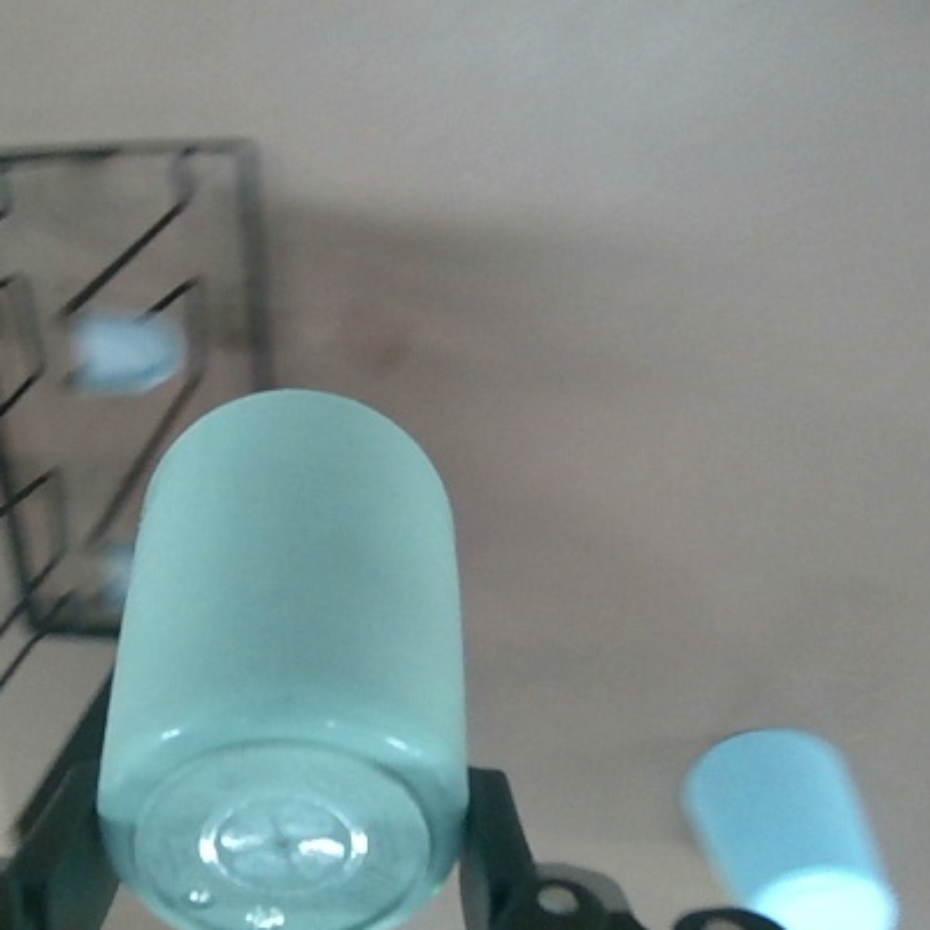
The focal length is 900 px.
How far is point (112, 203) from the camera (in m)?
0.371
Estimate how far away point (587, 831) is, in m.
0.471
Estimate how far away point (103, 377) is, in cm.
24.7
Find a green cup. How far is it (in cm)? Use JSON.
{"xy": [284, 621], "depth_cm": 14.3}
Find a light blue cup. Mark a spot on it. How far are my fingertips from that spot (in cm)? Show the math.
Where the fingertips would meet: at (295, 812), depth ≈ 16.4 cm
Light blue cup: at (791, 845), depth ≈ 37.9 cm
Ahead = object depth − fingertip depth = 37.9 − 16.4 = 21.5 cm
Right of the fingertips ≈ 19.7 cm
Down from the fingertips ≈ 9.4 cm
Straight-line distance = √(ahead² + right² + down²) = √(21.5² + 19.7² + 9.4²) = 30.6 cm
